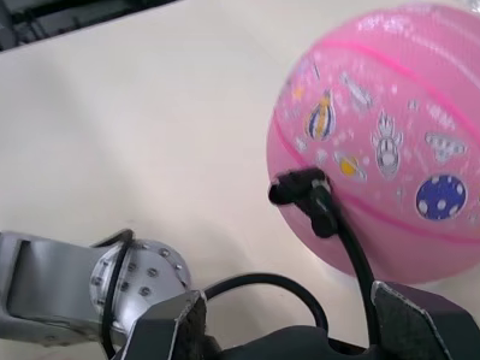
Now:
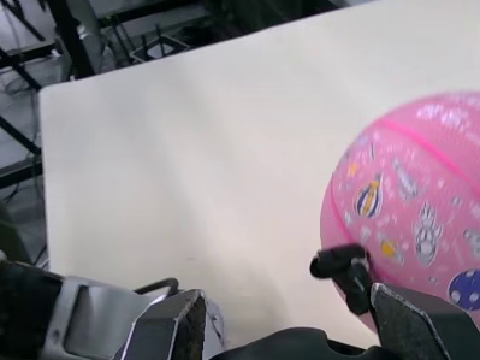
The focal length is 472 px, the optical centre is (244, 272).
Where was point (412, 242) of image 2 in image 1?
[372, 155]
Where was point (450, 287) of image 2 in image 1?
[417, 196]
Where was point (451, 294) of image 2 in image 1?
[419, 204]
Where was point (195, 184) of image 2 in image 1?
[130, 150]
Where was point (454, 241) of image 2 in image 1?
[415, 147]
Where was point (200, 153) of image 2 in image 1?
[132, 119]
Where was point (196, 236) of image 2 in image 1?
[136, 200]
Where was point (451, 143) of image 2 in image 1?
[400, 47]
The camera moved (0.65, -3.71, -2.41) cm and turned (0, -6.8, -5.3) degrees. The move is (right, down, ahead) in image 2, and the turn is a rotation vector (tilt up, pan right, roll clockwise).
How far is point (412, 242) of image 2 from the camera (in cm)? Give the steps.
Match in image 1: (372, 155)
Lens distortion: small
Without the rotation = (372, 155) rotated by (0, 6.8, 5.3) degrees = (445, 166)
Shift in y = 166 - 242 = -76 px
Pixels from centre = 166 - 272 = -106 px
Depth = (focal length * move down - pixels from centre * move ahead) / shift = (472 * (-3.71) - (-106) * (-2.41)) / (-76) = (-1751.12 - 255.46) / (-76) = -2006.58 / (-76) = 26.4 cm
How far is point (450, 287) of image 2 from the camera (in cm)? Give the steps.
Match in image 1: (417, 196)
Lens distortion: small
Without the rotation = (417, 196) rotated by (0, 6.8, 5.3) degrees = (490, 212)
Shift in y = 212 - 287 = -75 px
Pixels from centre = 212 - 272 = -60 px
Depth = (focal length * move down - pixels from centre * move ahead) / shift = (472 * (-3.71) - (-60) * (-2.41)) / (-75) = (-1751.12 - 144.6) / (-75) = -1895.72 / (-75) = 25.3 cm
